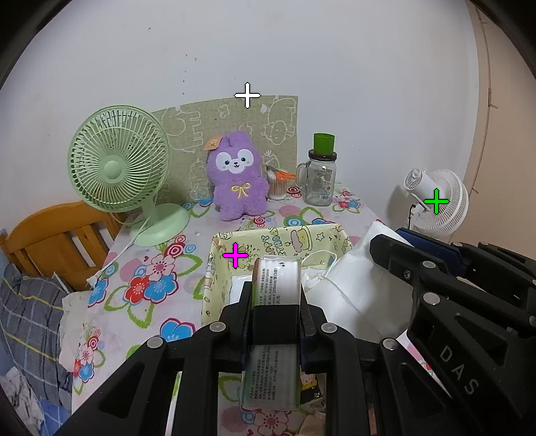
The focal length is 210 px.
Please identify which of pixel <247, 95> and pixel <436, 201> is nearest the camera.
pixel <247, 95>

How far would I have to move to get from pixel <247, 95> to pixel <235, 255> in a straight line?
approximately 40.9 centimetres

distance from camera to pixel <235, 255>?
approximately 31.3 centimetres

